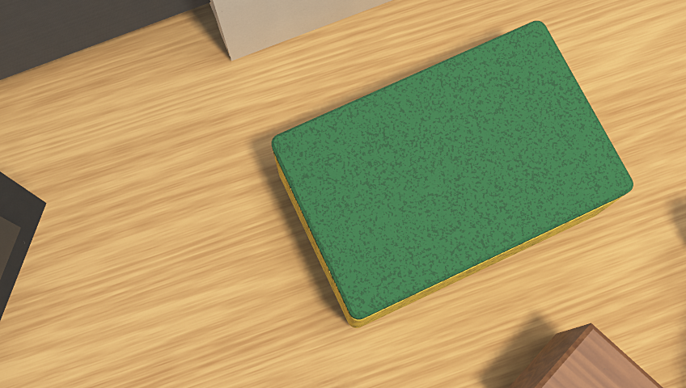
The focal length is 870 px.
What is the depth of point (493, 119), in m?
0.292
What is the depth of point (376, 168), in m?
0.288
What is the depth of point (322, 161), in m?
0.289
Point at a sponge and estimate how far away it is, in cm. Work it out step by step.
Pixel: (448, 171)
Edges: (308, 236), (588, 103)
Size in the image = √((588 - 308)² + (236 - 103)²) = 310 px
True size ≈ 10.4 cm
Depth = focal length · true size / size in the image = 870 · 10.4 / 310 = 29.2 cm
